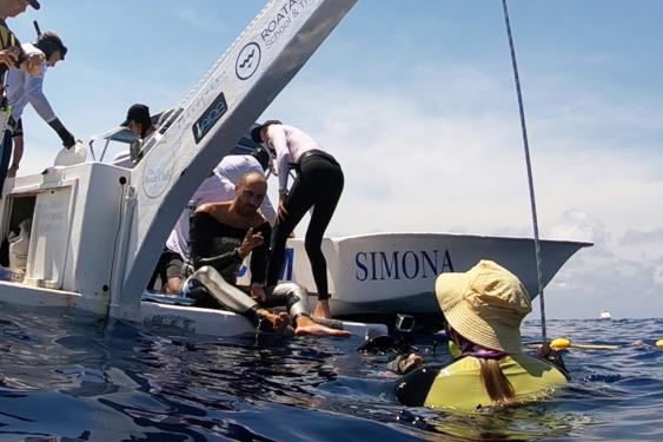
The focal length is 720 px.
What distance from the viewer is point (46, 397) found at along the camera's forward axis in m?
2.33

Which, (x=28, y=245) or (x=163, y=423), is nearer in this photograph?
(x=163, y=423)

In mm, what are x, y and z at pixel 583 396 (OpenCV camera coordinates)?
(1173, 816, 3516)

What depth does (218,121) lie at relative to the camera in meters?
4.26

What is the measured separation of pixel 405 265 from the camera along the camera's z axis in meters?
6.82

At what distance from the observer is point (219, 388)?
300 cm

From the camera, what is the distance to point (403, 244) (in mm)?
6733

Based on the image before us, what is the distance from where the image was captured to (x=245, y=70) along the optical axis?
422 cm

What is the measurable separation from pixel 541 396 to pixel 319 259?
2.96 m

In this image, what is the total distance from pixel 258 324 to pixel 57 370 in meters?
2.37

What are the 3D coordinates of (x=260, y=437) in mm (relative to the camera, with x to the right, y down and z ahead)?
(-223, 676, 2285)

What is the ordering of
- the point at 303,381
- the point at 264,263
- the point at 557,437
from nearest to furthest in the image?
the point at 557,437, the point at 303,381, the point at 264,263

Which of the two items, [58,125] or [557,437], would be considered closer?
[557,437]

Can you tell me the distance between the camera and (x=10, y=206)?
609 centimetres

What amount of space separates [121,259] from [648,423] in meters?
3.16

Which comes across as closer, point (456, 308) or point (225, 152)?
point (456, 308)

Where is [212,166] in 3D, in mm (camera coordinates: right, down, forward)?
(-742, -337, 4439)

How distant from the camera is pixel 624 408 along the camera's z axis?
3.51m

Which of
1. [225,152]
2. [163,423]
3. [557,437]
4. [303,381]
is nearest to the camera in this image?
[163,423]

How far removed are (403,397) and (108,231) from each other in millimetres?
2553

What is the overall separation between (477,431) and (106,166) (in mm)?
3150

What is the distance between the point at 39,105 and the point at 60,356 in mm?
3842

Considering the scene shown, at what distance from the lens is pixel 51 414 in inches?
84.9
